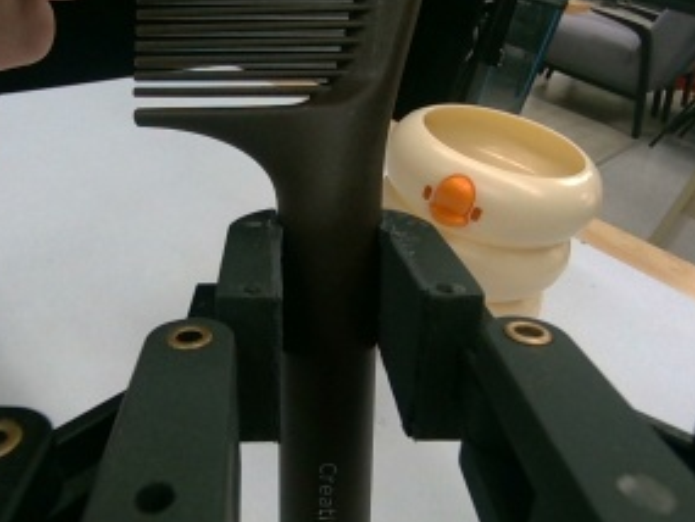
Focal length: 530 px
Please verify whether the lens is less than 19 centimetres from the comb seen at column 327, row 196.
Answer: Yes.
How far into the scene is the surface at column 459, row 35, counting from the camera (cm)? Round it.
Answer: 146 centimetres.
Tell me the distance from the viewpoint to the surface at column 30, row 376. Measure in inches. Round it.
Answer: 8 inches.
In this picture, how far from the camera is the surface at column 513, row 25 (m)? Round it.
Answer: 1.49 metres.
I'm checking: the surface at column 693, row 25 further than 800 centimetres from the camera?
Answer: No.
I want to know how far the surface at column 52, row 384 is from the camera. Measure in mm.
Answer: 209 millimetres.
